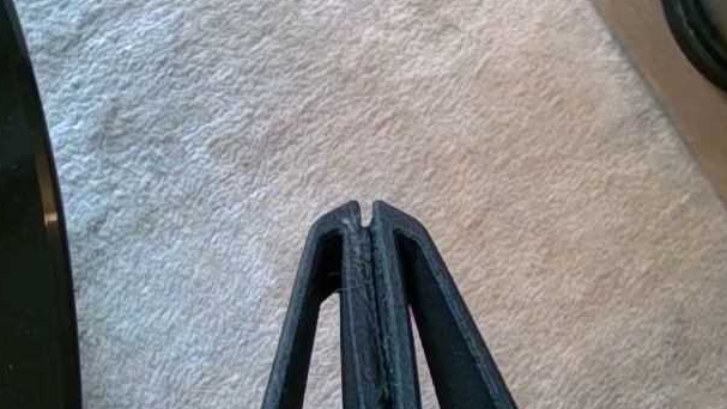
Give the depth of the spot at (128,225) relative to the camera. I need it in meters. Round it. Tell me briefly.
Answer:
Maybe 0.65 m.
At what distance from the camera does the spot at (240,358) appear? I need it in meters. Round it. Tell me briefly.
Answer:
Its depth is about 0.64 m.
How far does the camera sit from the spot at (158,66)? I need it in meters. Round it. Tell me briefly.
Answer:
Depth: 0.69 m.
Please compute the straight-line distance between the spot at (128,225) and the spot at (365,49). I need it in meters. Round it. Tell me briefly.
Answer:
Close to 0.26 m.
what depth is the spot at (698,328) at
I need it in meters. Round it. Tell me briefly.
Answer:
The camera is 0.69 m from the spot at (698,328).
